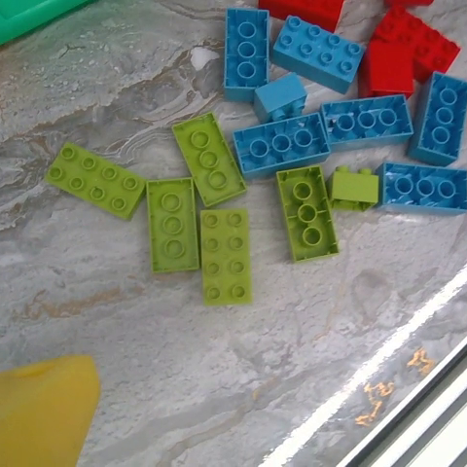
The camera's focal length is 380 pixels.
### Would shifting the gripper slightly leftward, as seen by the camera, bring it nearer to the lime green lego seen at [79, 172]?
Yes.

### Compared with the spot now at the image centre, does the small light blue lego seen at [312, 53] slip out of the picture later or earlier when the camera turns right?
Later.

### Once the picture is rotated 180 degrees, which would have the smaller top-origin y pixel value, the lime green lego seen at [79, 172] or the square lime green plastic brick seen at [226, 260]?
The square lime green plastic brick.

### Suppose the robot is aiming for the lime green lego seen at [79, 172] but is positioned above the square lime green plastic brick seen at [226, 260] by mistake. To fix this, should it move right or left?
Left.

### Which side of the square lime green plastic brick seen at [226, 260], left or right in the image, would need padding to protect it from a sideways knock against the small light blue lego seen at [312, 53]?
Right.

